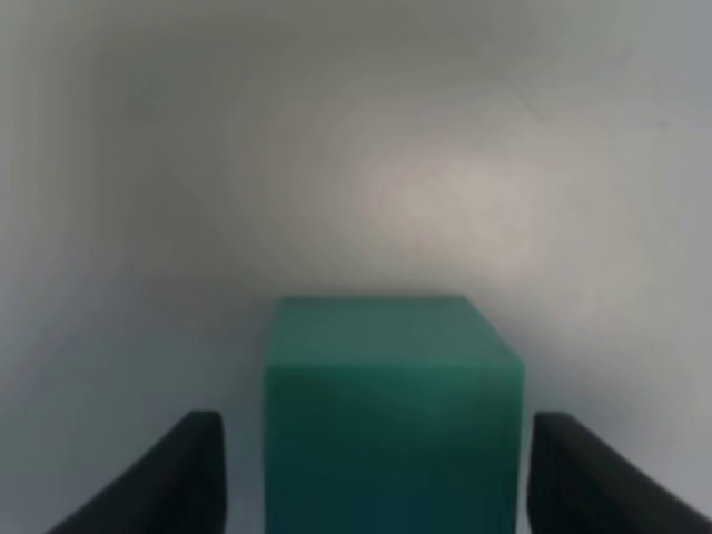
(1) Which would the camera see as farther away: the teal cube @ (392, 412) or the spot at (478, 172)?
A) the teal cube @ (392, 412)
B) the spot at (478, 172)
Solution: B
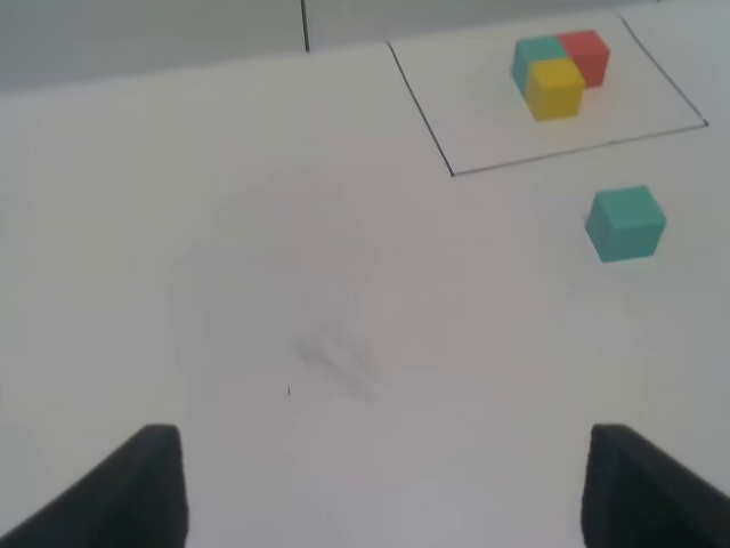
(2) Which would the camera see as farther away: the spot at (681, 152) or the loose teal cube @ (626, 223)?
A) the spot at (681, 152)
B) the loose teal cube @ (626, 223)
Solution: A
